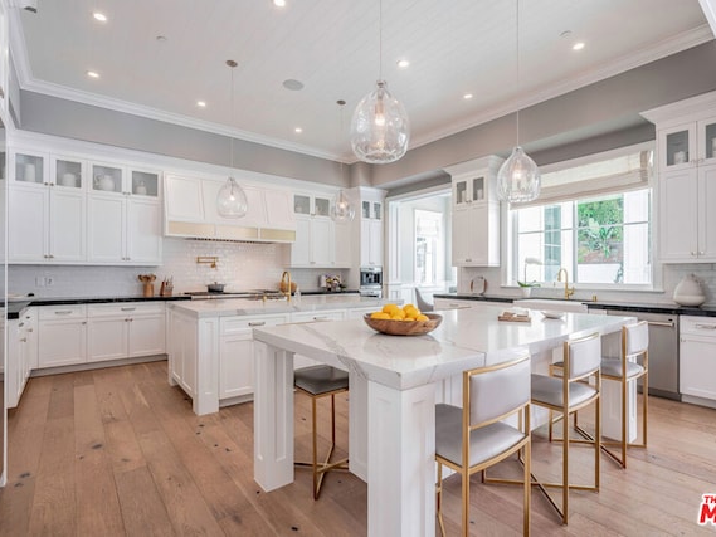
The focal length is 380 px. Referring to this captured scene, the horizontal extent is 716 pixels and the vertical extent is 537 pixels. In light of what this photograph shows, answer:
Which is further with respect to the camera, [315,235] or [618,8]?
[315,235]

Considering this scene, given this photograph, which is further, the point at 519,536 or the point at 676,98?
the point at 676,98

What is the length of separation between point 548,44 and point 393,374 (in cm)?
368

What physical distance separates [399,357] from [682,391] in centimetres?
342

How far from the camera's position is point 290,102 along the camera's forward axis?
4750 millimetres

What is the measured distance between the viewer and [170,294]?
17.3 feet

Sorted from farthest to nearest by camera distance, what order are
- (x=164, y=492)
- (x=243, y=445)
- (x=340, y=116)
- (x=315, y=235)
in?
(x=315, y=235) → (x=340, y=116) → (x=243, y=445) → (x=164, y=492)

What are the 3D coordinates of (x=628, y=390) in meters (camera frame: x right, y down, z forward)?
(1.84, 0.83, 2.60)

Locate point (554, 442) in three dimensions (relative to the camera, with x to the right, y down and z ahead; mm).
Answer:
(1346, 1191, 2616)

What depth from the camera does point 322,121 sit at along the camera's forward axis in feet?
17.6

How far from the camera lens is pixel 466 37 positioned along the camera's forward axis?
3.42 m

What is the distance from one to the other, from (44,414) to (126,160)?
317cm

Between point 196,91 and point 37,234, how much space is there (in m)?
2.45

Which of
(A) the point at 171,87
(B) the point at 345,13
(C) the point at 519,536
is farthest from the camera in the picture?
(A) the point at 171,87

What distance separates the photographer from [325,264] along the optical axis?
22.1 ft

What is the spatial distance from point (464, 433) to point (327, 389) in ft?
3.07

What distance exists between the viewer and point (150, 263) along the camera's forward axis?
5.04m

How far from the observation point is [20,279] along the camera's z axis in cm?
447

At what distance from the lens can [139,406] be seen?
3.32 metres

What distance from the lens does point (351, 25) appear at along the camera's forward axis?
10.7 feet

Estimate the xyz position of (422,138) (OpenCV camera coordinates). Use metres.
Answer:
(0.99, -2.00, 5.89)

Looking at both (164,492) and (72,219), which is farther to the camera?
(72,219)

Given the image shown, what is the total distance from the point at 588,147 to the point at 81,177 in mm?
6106
